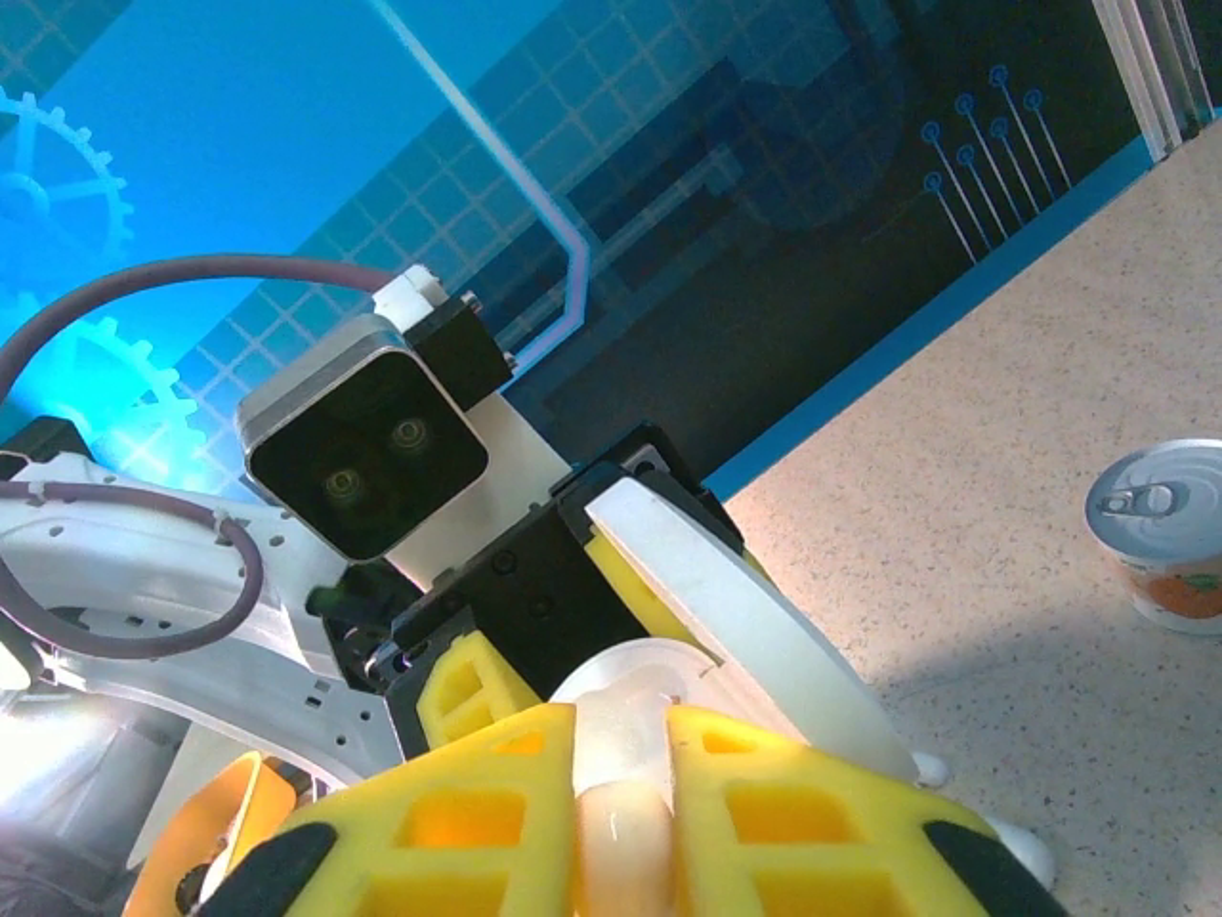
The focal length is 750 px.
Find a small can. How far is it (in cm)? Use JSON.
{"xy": [1156, 505], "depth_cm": 35.1}
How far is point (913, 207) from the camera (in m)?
0.695
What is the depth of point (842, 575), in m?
0.537
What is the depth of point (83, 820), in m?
2.455
